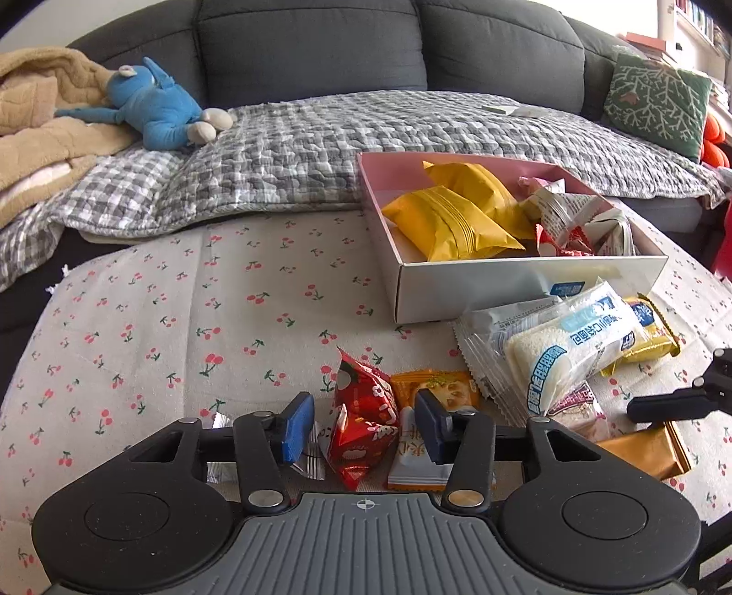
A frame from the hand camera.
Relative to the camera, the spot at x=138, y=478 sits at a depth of 5.9 centimeters.
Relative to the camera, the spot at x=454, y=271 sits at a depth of 19.0 centimeters.
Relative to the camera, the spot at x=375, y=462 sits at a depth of 13.9 centimeters.
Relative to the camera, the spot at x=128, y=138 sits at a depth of 50.0 centimeters.
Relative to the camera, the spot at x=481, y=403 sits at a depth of 17.4 centimeters.
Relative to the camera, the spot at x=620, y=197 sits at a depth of 41.7 centimeters.
